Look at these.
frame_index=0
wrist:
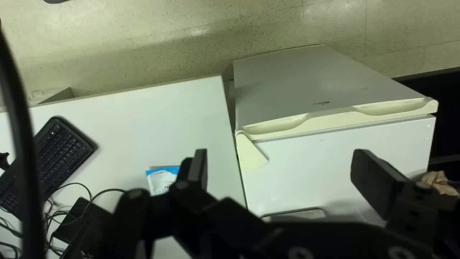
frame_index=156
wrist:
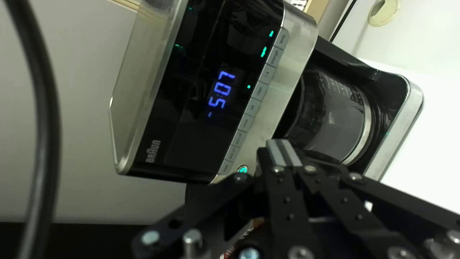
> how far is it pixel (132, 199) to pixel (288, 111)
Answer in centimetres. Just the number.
45.8
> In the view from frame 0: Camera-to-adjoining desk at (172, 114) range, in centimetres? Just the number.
82.1
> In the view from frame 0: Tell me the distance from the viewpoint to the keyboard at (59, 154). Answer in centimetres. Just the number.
91.2
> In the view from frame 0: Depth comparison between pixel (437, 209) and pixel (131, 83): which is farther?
pixel (131, 83)
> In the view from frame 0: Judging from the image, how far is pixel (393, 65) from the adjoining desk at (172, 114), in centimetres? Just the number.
134.4
